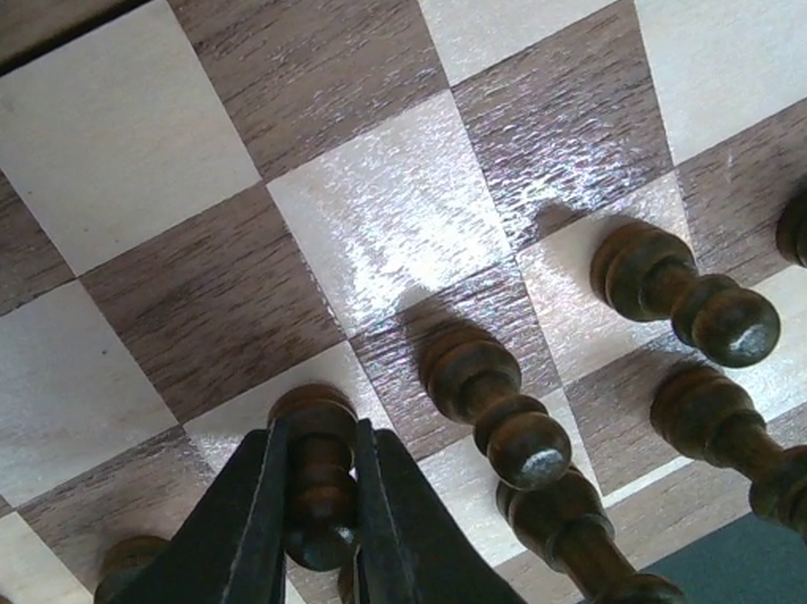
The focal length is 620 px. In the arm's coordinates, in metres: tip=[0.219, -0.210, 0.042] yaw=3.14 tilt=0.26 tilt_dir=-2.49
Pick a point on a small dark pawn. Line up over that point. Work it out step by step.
Small dark pawn: at (646, 275)
Spot straight below the gripper: (323, 460)
Gap right in the image ≈ 0.051 m
Gap up in the image ≈ 0.027 m
Image right, in the arm's axes = (cos(yaw), sin(yaw)) = (cos(3.14), sin(3.14)) = (-1.000, 0.002)
Image up, in the arm's axes = (-sin(yaw), cos(yaw)) = (-0.002, -1.000)
Move = gap right × image right + gap up × image up = 0.051 × (-1.000, 0.002) + 0.027 × (-0.002, -1.000) = (-0.051, -0.027) m
New position = tip + move = (0.219, -0.210) + (-0.051, -0.027) = (0.168, -0.237) m
Distance to move = √((-0.051)² + (-0.027)²) = 0.058 m
Lined up before moving (within 0.02 m)? 0.058 ≥ 0.02, so no
